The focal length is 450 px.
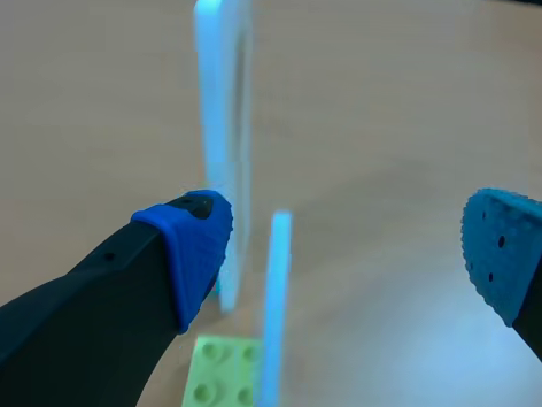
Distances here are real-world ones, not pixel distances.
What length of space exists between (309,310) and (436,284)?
0.223 feet

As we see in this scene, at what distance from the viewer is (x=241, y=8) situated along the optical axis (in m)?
0.126

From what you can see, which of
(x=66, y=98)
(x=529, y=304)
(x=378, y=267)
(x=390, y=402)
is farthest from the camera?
(x=66, y=98)

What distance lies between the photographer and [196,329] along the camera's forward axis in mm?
207

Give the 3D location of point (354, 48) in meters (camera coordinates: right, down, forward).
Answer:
(0.067, -0.125, 0.356)

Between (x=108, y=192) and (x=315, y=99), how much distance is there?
0.149 meters

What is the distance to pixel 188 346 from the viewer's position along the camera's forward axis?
0.202m

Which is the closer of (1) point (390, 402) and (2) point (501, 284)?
(2) point (501, 284)

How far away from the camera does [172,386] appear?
0.192 meters

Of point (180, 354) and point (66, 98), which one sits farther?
point (66, 98)

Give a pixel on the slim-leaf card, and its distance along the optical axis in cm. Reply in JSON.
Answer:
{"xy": [229, 100], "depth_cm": 12.9}

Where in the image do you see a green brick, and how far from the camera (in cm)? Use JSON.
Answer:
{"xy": [218, 400], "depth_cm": 16.8}

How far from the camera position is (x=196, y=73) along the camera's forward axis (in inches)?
12.82

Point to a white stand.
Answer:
(275, 331)

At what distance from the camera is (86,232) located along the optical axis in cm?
23.7

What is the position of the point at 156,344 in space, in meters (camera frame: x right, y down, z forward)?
(-0.025, 0.032, 0.105)

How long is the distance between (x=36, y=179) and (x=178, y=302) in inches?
7.33

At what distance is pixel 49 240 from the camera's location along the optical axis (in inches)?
9.21

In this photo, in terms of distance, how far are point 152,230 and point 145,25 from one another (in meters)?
0.306

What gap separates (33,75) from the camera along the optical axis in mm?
315
